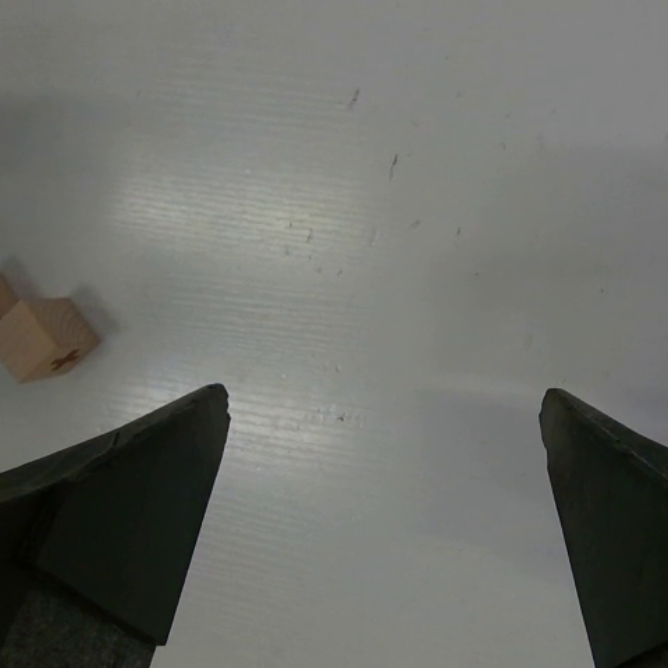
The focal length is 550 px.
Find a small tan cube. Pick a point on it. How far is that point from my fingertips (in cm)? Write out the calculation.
Where the fingertips would meet: pixel (382, 398), depth ≈ 14.9 cm
Small tan cube: pixel (43, 337), depth ≈ 25.4 cm
Ahead = object depth - fingertip depth = 25.4 - 14.9 = 10.5 cm
Right of the fingertips ≈ -16.3 cm
Down from the fingertips ≈ -1.5 cm
Distance = √(ahead² + right² + down²) = √(10.5² + (-16.3)² + (-1.5)²) = 19.4 cm
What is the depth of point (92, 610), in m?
0.087
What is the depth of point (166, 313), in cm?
27.5
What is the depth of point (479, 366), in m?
0.253
